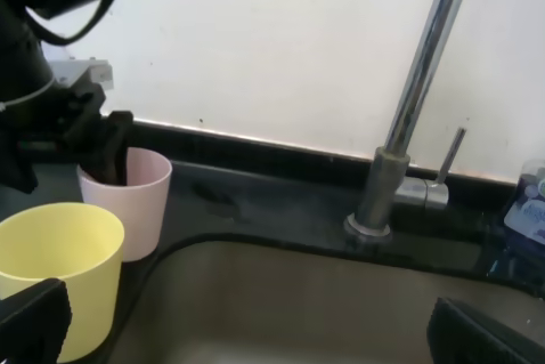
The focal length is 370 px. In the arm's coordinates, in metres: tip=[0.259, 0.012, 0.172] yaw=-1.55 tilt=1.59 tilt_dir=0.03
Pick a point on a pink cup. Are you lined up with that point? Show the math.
Pink cup: at (139, 196)
Where the gripper would land, going straight down: below the image
Gap right in the image ≈ -0.082 m
Gap up in the image ≈ 0.184 m
Image right, in the arm's axes = (cos(yaw), sin(yaw)) = (cos(-1.55), sin(-1.55)) = (0.021, -1.000)
Image up, in the arm's axes = (-sin(yaw), cos(yaw)) = (1.000, 0.021)
Move = gap right × image right + gap up × image up = -0.082 × (0.021, -1.000) + 0.184 × (1.000, 0.021) = (0.182, 0.086) m
New position = tip + move = (0.259, 0.012) + (0.182, 0.086) = (0.441, 0.098) m
Length of the move = √(0.182² + 0.086²) = 0.201 m
Lined up (within 0.02 m)? 0.201 ≥ 0.02, so no
